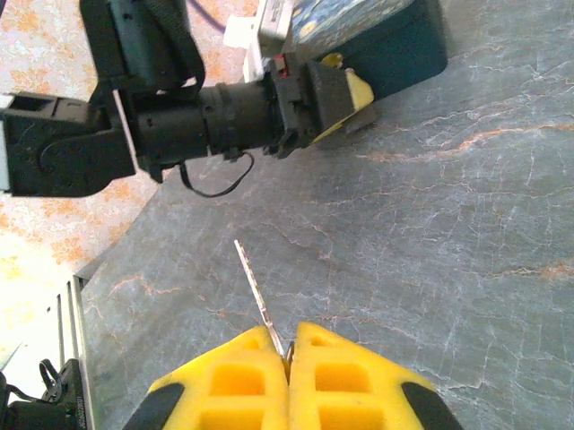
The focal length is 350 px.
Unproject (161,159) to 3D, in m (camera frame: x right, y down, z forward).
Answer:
(-0.097, -0.040, 0.264)

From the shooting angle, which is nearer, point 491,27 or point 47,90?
point 491,27

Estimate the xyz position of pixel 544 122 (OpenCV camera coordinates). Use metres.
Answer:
(0.171, -0.061, 0.234)

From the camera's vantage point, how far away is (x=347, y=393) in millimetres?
61

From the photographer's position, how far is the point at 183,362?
0.34 metres

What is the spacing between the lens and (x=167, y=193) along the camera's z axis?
22.20 inches

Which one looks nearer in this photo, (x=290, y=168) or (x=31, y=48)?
(x=290, y=168)

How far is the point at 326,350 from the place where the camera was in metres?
0.08

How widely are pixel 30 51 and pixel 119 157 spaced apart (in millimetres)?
424

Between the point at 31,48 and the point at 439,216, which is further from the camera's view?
the point at 31,48

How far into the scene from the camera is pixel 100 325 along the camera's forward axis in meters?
0.48

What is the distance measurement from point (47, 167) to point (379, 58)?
27.1cm

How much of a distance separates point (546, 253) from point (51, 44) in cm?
65.5

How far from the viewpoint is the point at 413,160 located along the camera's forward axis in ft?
0.94

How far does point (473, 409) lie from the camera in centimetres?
18.2

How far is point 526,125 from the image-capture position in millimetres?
241

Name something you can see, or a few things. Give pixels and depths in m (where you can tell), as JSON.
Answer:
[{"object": "key", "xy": [257, 296]}, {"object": "blue starry-night tin", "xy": [381, 37], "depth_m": 0.290}]

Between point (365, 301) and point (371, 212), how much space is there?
7.4 centimetres
